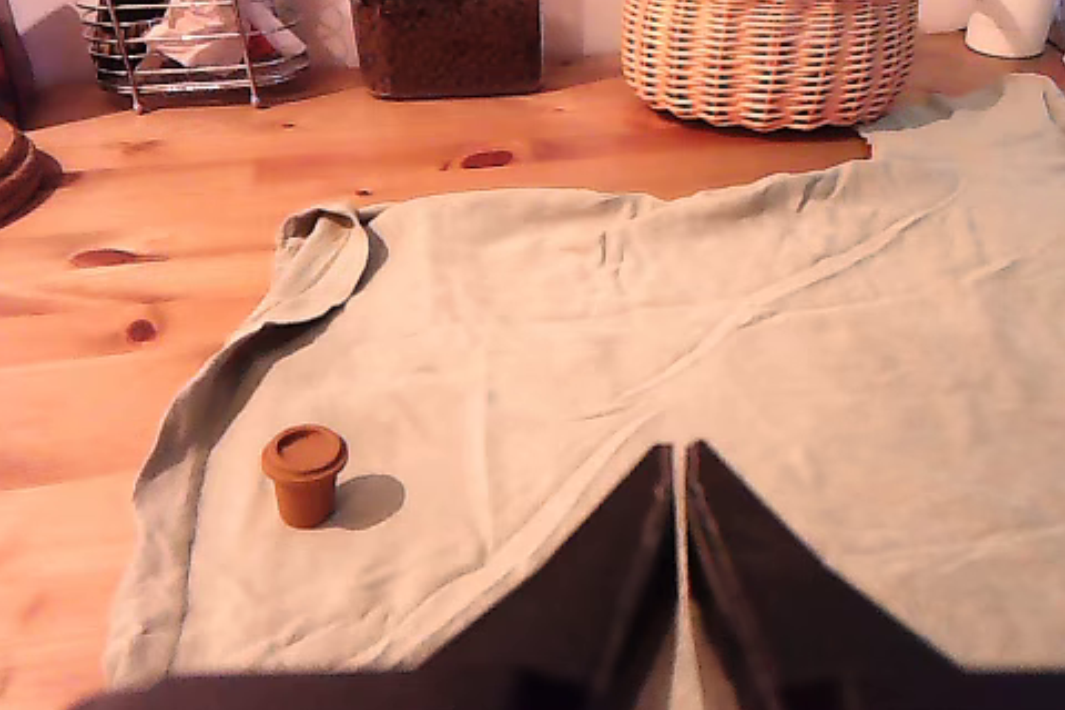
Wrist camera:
Width of the coffee capsule at pixel x=305, y=471 greater than 5 cm? True or false? Answer: false
Camera distance of the wooden table at pixel x=52, y=353? No need to be exact. Answer in a sentence. Answer: That's 48 cm.
What's the physical length of the coffee capsule at pixel x=305, y=471? No need to be exact. Answer in a sentence. Answer: I'd guess 4 cm.
How far is it from the wooden table at pixel x=52, y=353 over to the coffee capsule at pixel x=305, y=471? No need to be exact. Tell me briefly. Answer: Best guess: 19 cm.
How far is the coffee capsule at pixel x=305, y=471 from me, looking through this camera? No need to be exact. Answer in a sentence. Answer: I'd say 37 cm.
